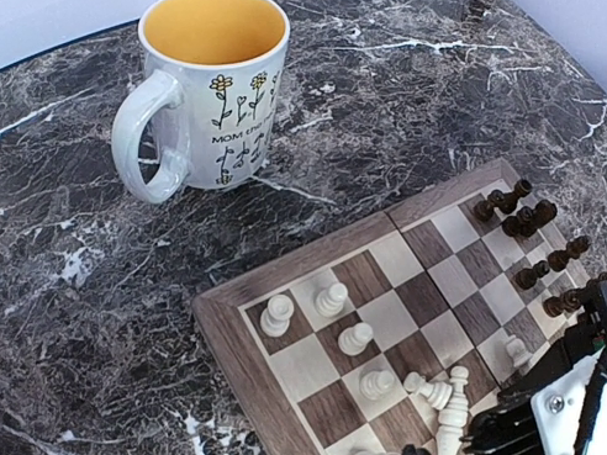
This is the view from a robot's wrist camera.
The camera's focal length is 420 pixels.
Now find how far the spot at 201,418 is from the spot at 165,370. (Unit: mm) 36
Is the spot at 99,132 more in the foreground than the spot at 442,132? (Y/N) Y
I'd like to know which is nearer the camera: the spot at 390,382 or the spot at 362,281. spot at 390,382
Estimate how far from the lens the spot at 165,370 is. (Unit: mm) 238
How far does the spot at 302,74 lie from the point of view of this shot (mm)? 382
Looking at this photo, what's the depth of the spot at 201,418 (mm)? 229
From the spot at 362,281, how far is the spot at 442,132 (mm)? 194
